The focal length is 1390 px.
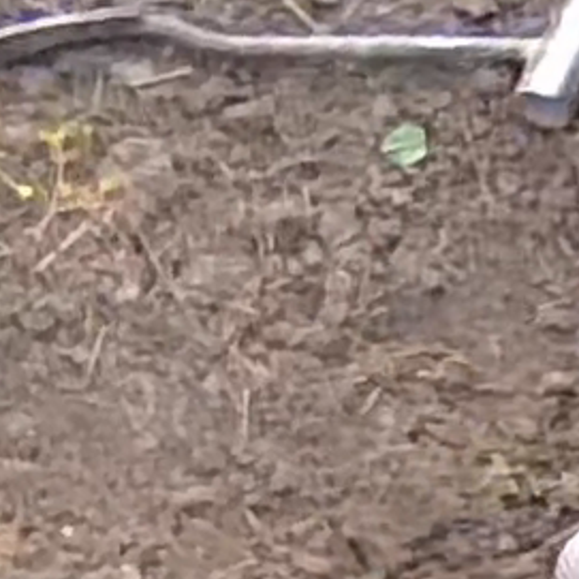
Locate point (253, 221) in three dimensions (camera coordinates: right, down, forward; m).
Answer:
(-0.016, -0.030, 0.611)

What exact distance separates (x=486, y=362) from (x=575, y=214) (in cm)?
7.6

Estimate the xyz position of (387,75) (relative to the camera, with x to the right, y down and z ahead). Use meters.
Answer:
(0.044, -0.096, 0.635)

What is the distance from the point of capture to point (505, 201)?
0.627m

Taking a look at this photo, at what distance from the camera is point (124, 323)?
582 mm

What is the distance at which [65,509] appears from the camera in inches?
21.88

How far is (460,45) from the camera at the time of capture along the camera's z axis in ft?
2.080

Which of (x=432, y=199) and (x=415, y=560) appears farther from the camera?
(x=432, y=199)

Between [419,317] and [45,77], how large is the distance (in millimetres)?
200

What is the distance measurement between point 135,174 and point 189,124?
0.040 m

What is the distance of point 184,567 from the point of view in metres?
0.548

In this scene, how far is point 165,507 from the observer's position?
1.834 feet

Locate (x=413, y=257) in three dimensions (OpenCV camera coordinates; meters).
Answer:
(0.053, -0.014, 0.614)

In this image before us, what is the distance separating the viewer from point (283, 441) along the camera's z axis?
0.573m

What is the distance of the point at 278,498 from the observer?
56.0 centimetres

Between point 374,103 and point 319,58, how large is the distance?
3.3cm

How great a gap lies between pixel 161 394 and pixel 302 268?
0.083 meters

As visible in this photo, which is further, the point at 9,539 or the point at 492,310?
the point at 492,310

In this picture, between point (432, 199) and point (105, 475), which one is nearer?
point (105, 475)

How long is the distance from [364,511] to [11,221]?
0.195m

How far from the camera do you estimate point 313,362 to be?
58.9 centimetres
